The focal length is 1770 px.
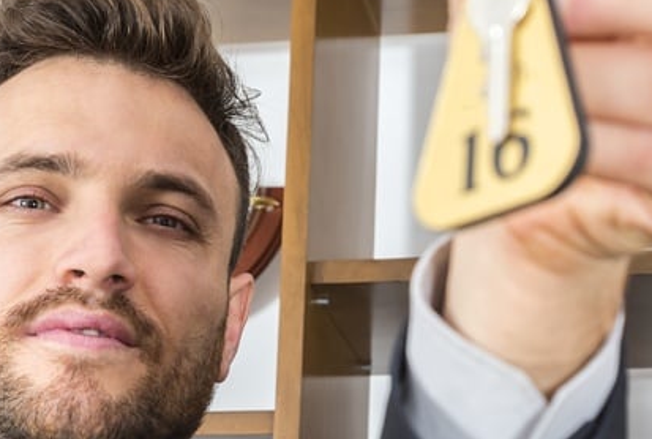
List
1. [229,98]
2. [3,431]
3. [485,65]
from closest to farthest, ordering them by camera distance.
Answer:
[485,65]
[3,431]
[229,98]

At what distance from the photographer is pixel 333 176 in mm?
2408

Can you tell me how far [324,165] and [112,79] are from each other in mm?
421

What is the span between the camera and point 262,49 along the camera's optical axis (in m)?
2.77

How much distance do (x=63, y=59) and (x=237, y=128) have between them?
0.23 m

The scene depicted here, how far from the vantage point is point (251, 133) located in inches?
90.1

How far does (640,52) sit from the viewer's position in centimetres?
85

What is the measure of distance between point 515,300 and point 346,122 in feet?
5.01

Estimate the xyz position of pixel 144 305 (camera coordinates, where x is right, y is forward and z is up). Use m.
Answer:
(-0.19, 1.83, -0.09)

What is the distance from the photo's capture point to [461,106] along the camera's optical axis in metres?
0.84

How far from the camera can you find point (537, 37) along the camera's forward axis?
815 millimetres

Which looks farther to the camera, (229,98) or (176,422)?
(229,98)

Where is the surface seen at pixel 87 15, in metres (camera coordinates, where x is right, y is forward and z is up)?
(-0.28, 2.08, 0.24)

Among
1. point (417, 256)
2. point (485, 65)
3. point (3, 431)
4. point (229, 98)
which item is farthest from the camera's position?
point (417, 256)

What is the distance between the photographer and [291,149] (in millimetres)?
2294

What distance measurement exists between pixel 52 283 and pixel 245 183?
375mm

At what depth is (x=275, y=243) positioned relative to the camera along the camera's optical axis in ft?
8.58

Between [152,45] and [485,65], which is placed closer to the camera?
[485,65]

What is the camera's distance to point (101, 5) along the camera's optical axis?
209 cm

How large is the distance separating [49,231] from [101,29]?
0.31 meters

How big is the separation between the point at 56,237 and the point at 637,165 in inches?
42.8

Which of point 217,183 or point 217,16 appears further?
point 217,16

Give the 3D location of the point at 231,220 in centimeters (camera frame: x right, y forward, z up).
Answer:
(-11, 203, 0)
